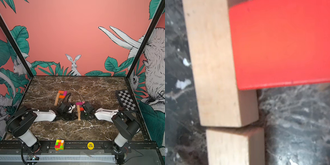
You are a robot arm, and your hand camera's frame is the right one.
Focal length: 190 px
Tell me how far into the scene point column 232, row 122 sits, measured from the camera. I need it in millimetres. Somewhere near 83 millimetres.
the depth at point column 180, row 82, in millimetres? About 123 millimetres from the camera.
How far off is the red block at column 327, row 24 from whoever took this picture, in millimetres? 59 millimetres from the camera.
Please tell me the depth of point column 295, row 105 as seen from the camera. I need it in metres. It's roughly 0.081 metres from the lens.
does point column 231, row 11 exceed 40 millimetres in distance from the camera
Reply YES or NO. YES
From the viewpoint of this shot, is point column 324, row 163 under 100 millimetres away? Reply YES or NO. YES
